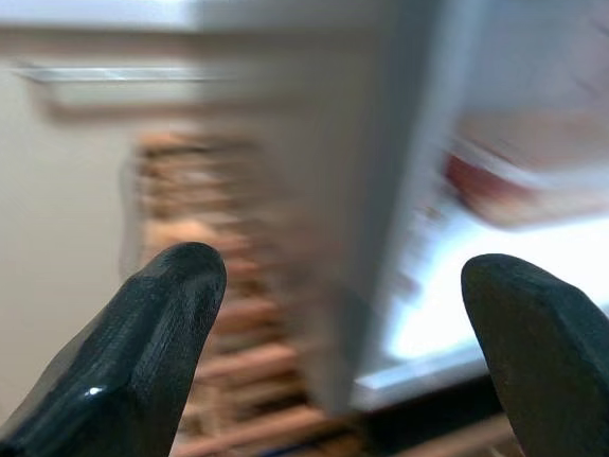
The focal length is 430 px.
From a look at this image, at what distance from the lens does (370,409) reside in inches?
9.08

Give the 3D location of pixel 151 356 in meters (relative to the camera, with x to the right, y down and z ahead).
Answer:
(-0.022, 0.019, 0.064)

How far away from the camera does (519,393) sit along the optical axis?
77 millimetres

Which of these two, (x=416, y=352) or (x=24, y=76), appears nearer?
(x=416, y=352)

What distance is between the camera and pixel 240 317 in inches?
11.73

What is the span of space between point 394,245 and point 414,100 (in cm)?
5.7

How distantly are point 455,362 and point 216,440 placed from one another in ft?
0.45

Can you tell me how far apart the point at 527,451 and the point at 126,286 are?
3.00 inches

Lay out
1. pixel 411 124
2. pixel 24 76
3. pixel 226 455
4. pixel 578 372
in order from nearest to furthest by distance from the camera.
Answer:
pixel 578 372 → pixel 411 124 → pixel 226 455 → pixel 24 76

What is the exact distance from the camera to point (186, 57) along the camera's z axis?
19.38 inches

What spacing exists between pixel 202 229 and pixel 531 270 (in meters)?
0.32

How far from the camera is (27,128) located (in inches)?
18.86

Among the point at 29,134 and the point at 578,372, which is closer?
the point at 578,372

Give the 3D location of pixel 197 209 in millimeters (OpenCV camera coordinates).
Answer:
(-100, -18, 402)

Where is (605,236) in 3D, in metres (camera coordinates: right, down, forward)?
(0.246, 0.007, 0.347)

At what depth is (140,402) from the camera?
0.06m

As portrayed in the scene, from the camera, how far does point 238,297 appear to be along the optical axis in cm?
31.4

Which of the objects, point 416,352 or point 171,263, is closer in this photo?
point 171,263

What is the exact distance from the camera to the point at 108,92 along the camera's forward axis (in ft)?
1.59

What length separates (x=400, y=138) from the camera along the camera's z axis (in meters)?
0.14

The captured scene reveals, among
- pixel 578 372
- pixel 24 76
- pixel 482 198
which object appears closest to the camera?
pixel 578 372

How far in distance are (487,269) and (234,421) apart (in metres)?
0.20

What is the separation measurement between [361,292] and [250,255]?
0.17 m
